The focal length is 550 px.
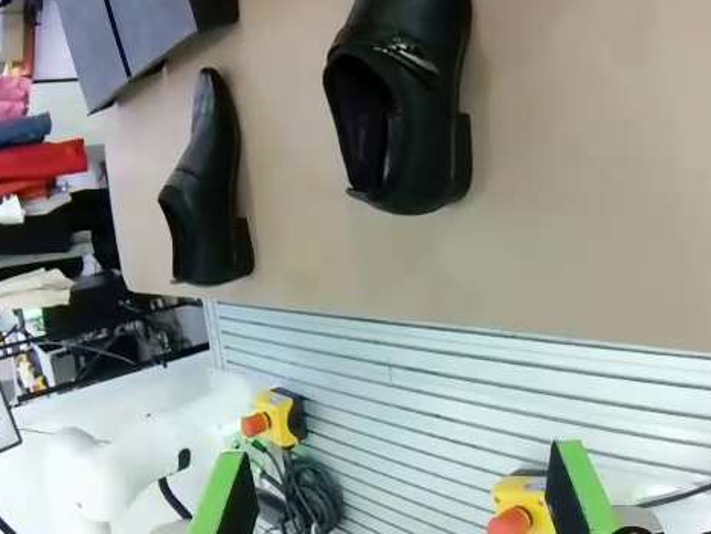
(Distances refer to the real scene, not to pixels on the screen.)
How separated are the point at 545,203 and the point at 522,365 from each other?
0.834ft

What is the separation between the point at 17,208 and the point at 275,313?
133.1 cm

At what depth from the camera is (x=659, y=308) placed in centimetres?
34.0

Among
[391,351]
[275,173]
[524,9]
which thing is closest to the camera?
[524,9]

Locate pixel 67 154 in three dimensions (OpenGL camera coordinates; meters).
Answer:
(-1.099, 0.437, -1.893)

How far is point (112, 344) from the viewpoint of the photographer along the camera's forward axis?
11.145ft

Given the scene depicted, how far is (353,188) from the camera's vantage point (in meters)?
0.41

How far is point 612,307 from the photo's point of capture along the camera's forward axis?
367 mm

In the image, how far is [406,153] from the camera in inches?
15.16

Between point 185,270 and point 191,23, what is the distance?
11.88 inches

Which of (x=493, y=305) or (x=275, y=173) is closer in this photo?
(x=493, y=305)

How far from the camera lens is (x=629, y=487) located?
1.656 feet

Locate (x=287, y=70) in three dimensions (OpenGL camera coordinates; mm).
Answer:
(-76, 216, -582)

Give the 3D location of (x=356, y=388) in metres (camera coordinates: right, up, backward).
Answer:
(0.000, -0.180, -0.810)

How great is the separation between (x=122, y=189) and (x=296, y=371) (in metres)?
0.48

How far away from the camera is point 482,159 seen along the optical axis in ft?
1.40

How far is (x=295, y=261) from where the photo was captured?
0.63 m

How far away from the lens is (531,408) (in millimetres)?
587

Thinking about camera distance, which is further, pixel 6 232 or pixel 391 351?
pixel 6 232

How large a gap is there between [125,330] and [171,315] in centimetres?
58.8

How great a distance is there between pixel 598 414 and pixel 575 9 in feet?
1.30

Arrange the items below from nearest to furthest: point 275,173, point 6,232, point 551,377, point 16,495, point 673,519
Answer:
point 673,519 < point 551,377 < point 275,173 < point 16,495 < point 6,232

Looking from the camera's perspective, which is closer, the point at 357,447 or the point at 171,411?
the point at 357,447
